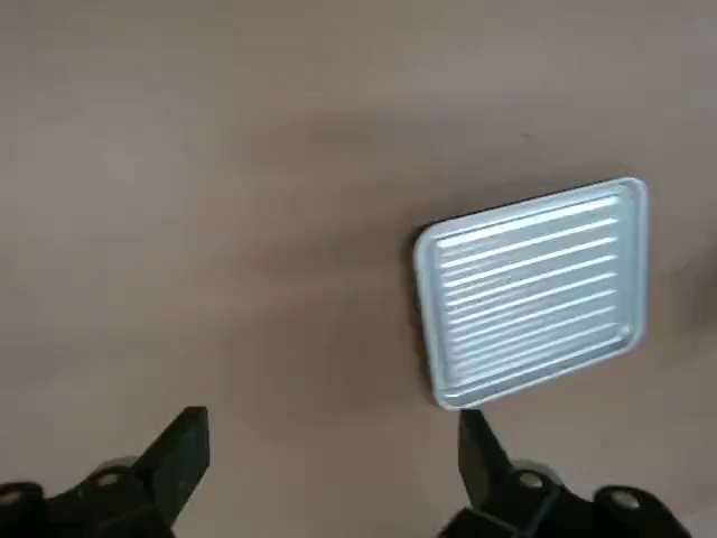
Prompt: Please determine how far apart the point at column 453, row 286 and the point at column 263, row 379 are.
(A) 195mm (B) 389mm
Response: A

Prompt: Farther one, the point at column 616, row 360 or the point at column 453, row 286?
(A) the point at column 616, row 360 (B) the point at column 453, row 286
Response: A

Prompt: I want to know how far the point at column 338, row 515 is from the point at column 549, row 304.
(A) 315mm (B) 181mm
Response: A

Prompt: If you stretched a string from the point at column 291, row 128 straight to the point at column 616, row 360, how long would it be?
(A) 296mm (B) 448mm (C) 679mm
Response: B

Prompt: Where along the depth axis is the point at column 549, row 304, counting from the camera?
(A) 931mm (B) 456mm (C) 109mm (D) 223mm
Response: B

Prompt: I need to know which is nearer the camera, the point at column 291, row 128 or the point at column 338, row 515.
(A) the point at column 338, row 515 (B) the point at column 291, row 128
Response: B

